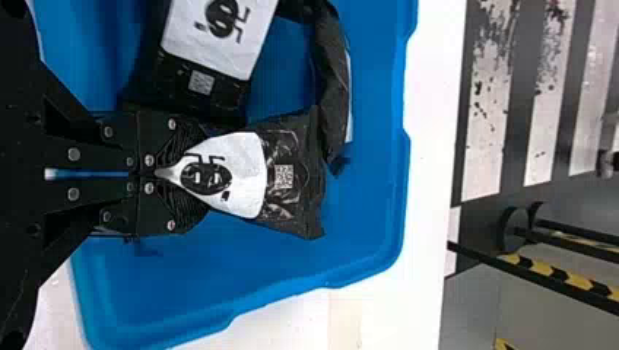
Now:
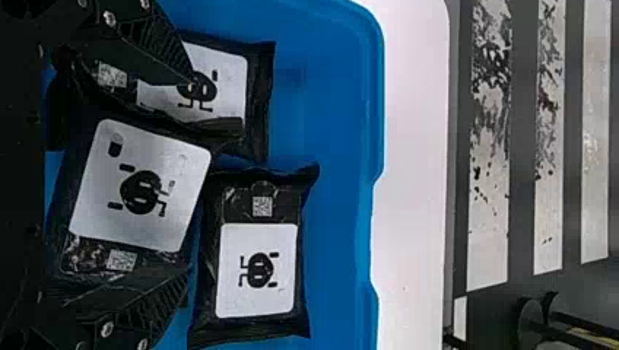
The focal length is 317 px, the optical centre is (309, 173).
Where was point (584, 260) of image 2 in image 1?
[572, 172]
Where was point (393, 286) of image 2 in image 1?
[412, 153]
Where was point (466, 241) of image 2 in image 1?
[463, 156]
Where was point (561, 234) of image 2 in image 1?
[553, 148]
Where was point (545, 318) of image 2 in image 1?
[530, 224]
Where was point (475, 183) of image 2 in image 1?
[475, 98]
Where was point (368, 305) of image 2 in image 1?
[402, 144]
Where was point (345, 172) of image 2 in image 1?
[382, 31]
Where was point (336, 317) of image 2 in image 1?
[374, 159]
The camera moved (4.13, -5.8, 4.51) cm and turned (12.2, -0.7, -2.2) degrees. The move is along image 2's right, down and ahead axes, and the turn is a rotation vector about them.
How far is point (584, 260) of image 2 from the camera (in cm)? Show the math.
Same point in image 1: (572, 172)
Lens distortion: small
Without the rotation = (572, 172) rotated by (-12.2, 0.7, 2.2) degrees = (584, 252)
Disparity in y = 252 − 260 = -8 px, too small to triangulate
Depth by eye ≈ 244.5 cm
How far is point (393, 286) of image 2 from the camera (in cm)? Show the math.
Same point in image 1: (412, 153)
Lens distortion: small
Without the rotation = (412, 153) rotated by (-12.2, 0.7, 2.2) degrees = (417, 225)
Disparity in y = 225 − 286 = -61 px
Pixels from centre = 225 − 173 = 52 px
Depth = (focal length × move down − pixels from centre × move ahead) ÷ disparity = (317 × (-5.8) − 52 × 4.51) ÷ (-61) = (-1838.6 − 234.52) ÷ (-61) = -2073.12 ÷ (-61) = 34.0 cm
